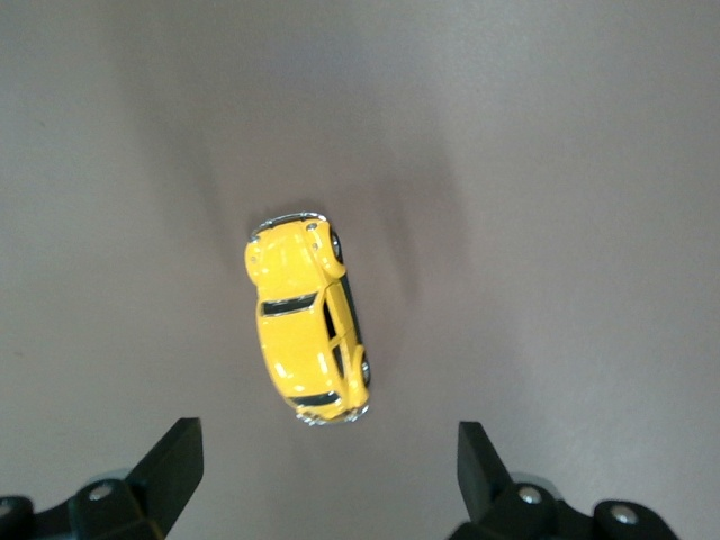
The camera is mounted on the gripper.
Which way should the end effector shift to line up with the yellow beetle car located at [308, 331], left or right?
left

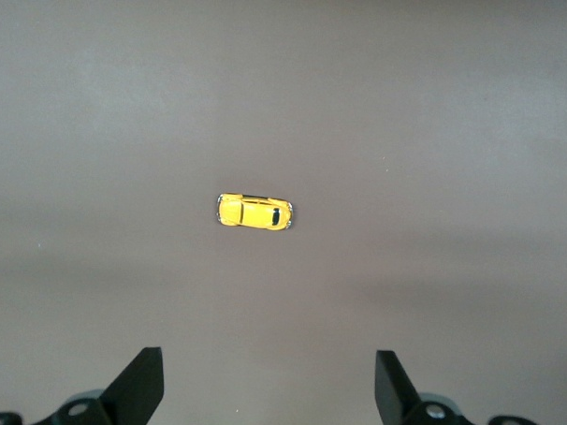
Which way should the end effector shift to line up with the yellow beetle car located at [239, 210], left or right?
left

